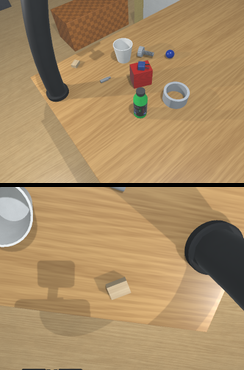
the block @ (118, 288) distance to camera - 18.7 inches
distance between the block @ (118, 288) and the spot at pixel (211, 285) - 6.9 inches
the spot at pixel (83, 314) distance from viewpoint - 19.9 inches
the spot at pixel (197, 294) z distance from camera - 20.6 inches
